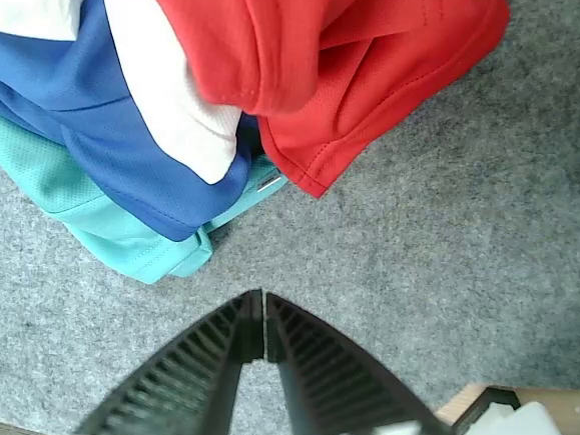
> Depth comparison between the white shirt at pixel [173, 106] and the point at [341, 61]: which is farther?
The point at [341, 61].
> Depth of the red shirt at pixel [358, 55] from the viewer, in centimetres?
Approx. 18.0 cm.
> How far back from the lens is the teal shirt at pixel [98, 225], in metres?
Approx. 0.226 m.
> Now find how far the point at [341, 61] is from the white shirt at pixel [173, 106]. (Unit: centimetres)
Approx. 7.3 cm.
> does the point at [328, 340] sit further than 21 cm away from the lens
No.
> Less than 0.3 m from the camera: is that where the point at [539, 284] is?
Yes.
